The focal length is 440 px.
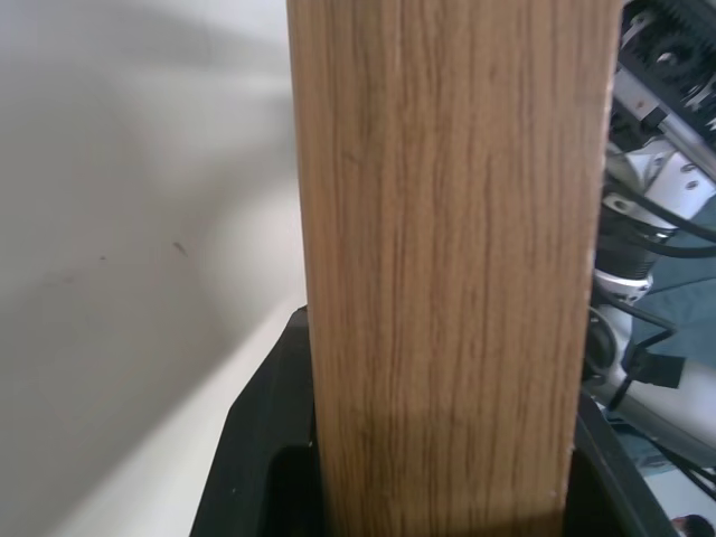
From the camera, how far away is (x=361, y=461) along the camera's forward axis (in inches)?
2.30

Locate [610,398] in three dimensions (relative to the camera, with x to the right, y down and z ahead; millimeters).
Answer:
(196, 101, 340)

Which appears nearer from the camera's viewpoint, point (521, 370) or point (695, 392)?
point (521, 370)

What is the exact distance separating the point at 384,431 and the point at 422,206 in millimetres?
29

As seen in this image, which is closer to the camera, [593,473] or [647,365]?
[593,473]

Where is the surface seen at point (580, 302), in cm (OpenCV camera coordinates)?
(2.8, 0.4, 5.5)

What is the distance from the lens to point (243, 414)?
0.066m

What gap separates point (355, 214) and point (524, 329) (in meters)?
0.026

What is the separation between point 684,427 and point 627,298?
11.3 cm

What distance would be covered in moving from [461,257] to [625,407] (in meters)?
0.365

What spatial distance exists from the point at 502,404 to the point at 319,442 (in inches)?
0.99

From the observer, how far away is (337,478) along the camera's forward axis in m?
0.060

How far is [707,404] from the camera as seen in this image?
325 millimetres

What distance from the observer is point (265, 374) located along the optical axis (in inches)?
2.89

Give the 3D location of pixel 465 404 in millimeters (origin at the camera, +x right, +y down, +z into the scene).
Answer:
(14, 17, 56)

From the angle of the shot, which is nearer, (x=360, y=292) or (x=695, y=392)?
(x=360, y=292)

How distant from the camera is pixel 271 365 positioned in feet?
0.246

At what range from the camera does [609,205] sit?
0.264 m

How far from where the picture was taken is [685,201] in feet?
0.792

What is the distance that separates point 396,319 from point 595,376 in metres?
0.337

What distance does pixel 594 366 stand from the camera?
0.328m
